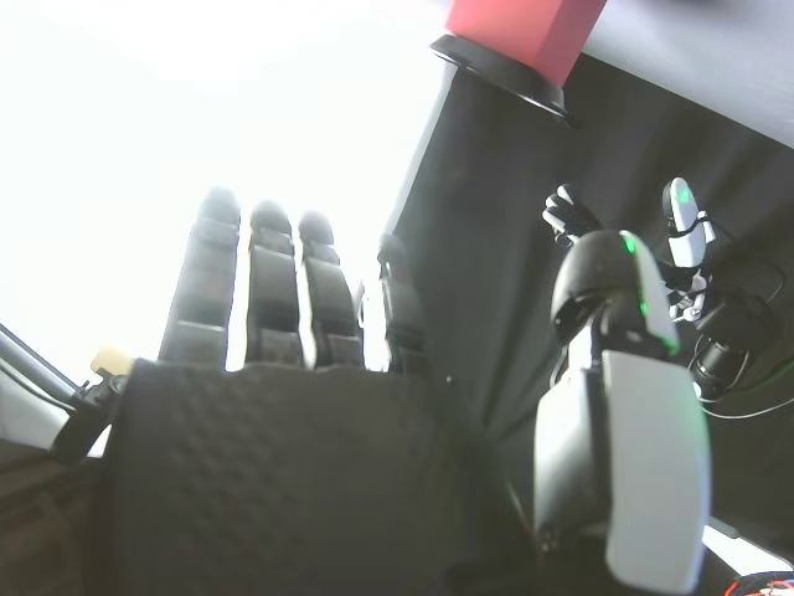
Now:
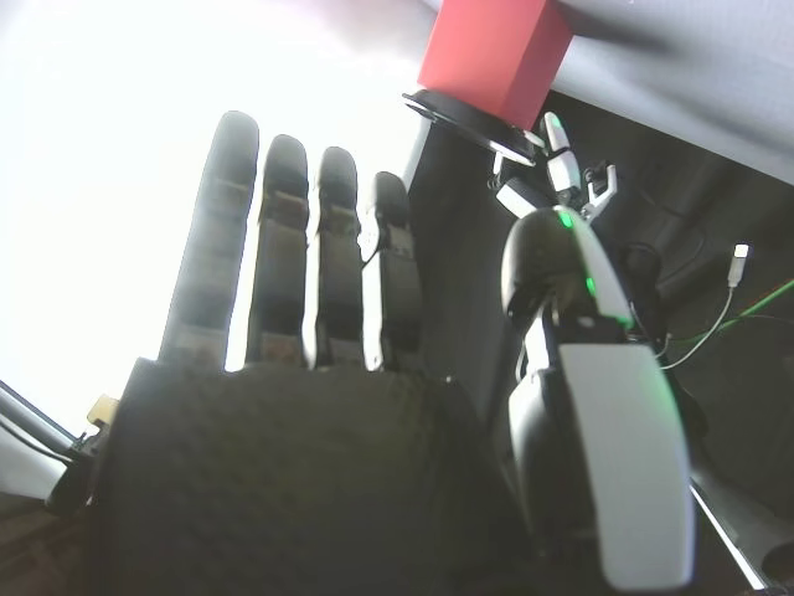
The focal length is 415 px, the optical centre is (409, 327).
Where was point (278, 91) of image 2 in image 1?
[295, 36]
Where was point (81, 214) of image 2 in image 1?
[86, 157]
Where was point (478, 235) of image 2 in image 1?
[493, 206]
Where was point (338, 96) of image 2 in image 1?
[357, 45]
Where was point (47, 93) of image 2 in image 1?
[52, 24]
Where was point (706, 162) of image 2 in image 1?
[737, 139]
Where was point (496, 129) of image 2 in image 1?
[527, 81]
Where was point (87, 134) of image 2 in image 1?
[94, 71]
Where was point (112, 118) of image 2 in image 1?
[120, 55]
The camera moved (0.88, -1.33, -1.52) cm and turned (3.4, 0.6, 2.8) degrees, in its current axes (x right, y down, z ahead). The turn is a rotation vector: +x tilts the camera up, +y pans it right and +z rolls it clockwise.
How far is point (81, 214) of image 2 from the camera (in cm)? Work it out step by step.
Match in image 1: (86, 157)
Lens distortion: too large to triangulate
Depth by eye ≈ 46.2 cm
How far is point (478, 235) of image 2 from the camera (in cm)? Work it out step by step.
Match in image 1: (493, 206)
Lens distortion: small
With the camera's turn undone = (493, 206) rotated by (-3.4, -0.6, -2.8) degrees = (482, 229)
Disparity in y = 229 - 235 = -6 px, too small to triangulate
Depth by eye ≈ 118.6 cm
